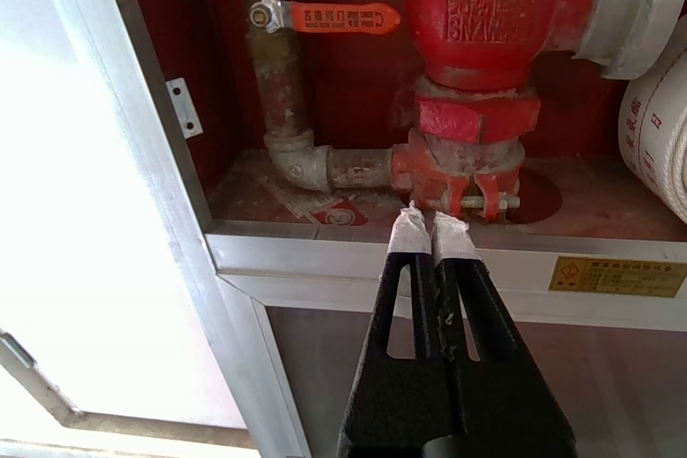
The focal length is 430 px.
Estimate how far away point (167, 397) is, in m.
0.948
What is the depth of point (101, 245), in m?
0.672
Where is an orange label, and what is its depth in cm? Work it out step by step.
Pixel: (618, 276)
Endpoints: (552, 272), (684, 280)
Span in pixels = √((684 − 552)² + (280 − 272)²) = 132 px
Real span ≈ 9.2 cm
Depth = focal length × real span ÷ span in pixels = 430 × 9.2 ÷ 132 = 30.0 cm
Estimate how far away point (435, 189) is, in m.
0.341
